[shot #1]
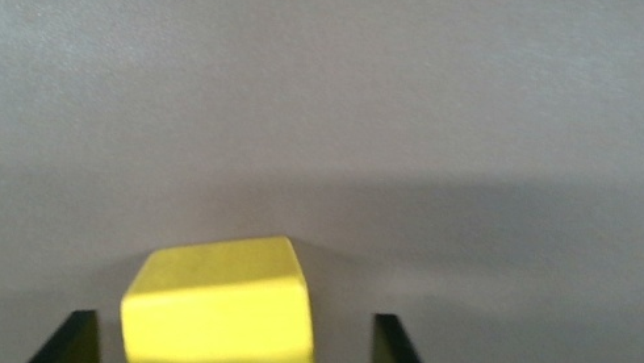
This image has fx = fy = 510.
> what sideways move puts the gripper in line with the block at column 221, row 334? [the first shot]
left by 3 mm
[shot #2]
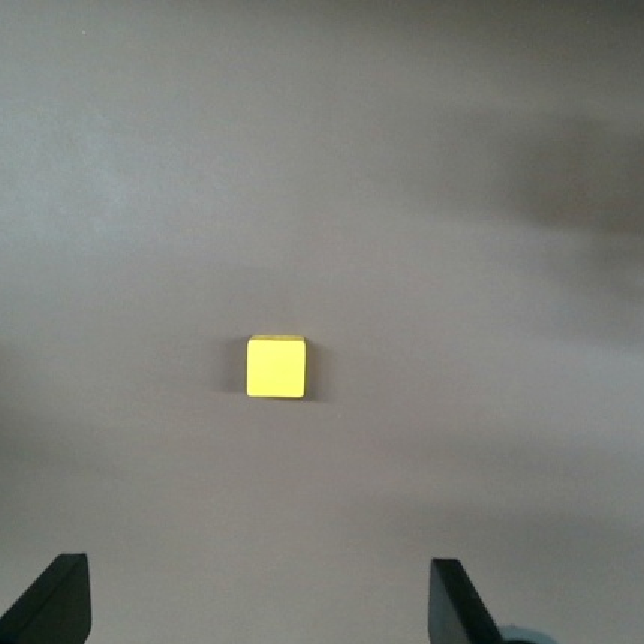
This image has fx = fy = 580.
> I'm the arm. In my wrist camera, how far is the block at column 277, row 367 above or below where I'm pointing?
up by 16 mm
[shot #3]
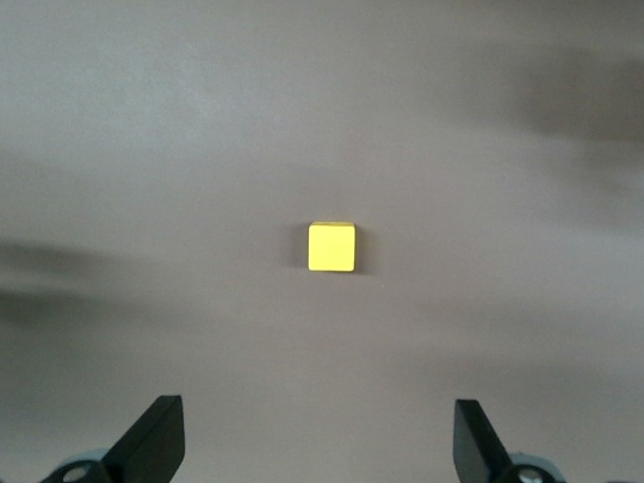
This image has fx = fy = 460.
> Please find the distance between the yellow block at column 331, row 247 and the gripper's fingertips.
about 337 mm
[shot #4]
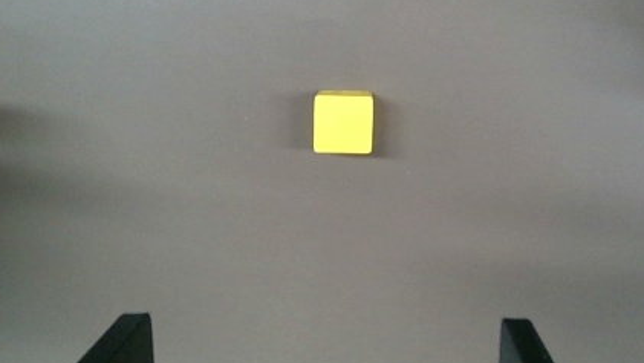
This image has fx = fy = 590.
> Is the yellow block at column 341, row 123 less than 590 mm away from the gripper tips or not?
yes
